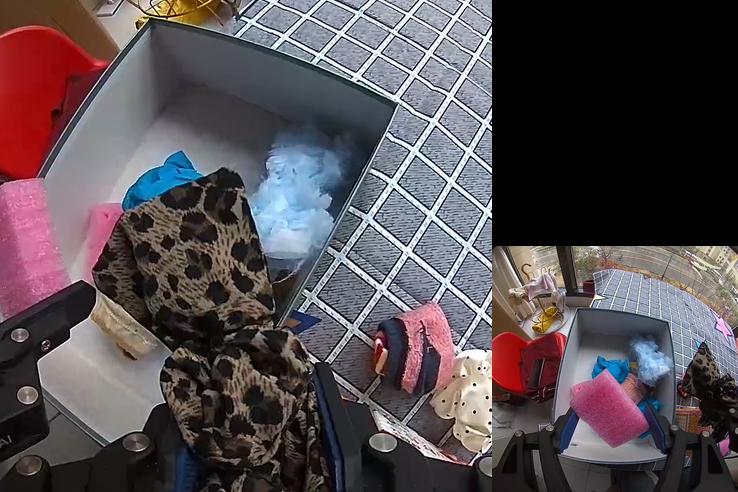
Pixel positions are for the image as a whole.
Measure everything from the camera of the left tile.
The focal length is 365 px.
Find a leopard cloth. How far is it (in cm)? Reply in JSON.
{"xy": [200, 284], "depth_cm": 9.3}
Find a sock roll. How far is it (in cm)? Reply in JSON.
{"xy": [413, 349], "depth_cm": 23.1}
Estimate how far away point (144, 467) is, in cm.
7.3
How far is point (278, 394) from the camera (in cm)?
8.6
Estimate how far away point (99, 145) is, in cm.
26.7
